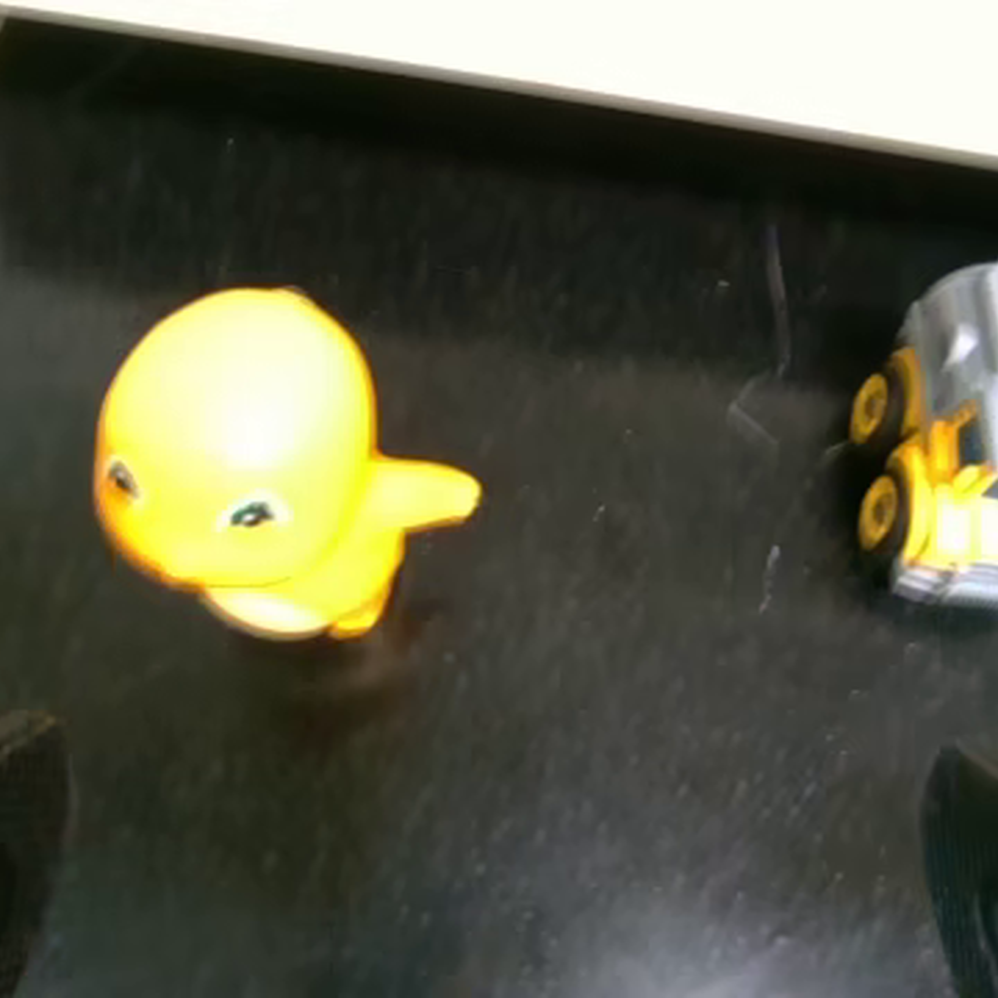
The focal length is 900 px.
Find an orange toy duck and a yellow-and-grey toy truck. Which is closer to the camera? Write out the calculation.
Orange toy duck: at (264, 464), depth ≈ 18.6 cm
Yellow-and-grey toy truck: at (991, 442), depth ≈ 26.9 cm
Compare the depths: 18.6 < 26.9
Closer to the camera: orange toy duck
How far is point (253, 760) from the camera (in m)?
0.287
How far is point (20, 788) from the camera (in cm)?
8.8
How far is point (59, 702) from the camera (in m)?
0.293
